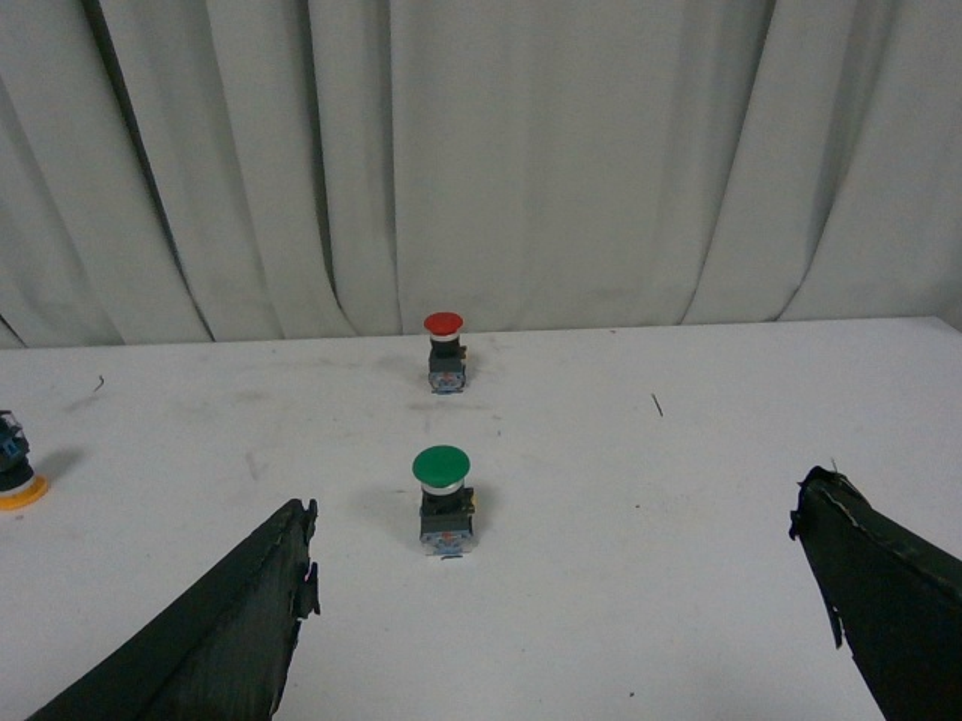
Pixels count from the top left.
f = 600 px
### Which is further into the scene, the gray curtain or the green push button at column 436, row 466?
The gray curtain.

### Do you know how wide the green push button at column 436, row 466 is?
37 mm.

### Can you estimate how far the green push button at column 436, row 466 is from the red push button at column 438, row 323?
211 mm.

